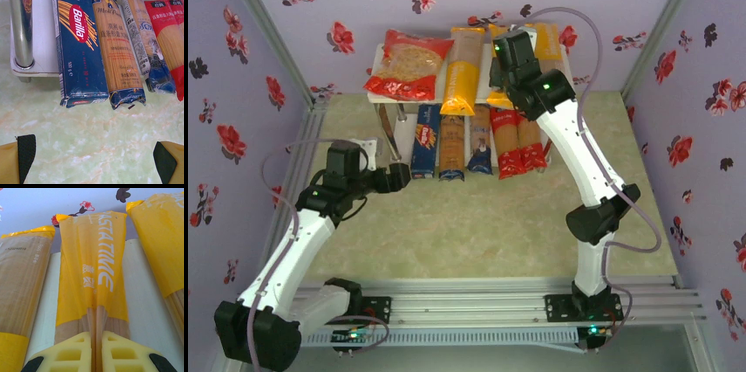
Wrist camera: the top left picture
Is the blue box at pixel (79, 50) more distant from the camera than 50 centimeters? nope
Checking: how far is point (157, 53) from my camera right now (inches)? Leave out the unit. 12.5
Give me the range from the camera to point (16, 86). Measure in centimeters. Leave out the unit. 28.5
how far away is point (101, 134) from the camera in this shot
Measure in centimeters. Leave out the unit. 31.7
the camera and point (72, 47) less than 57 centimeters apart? yep
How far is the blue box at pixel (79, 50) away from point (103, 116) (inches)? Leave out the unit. 6.3
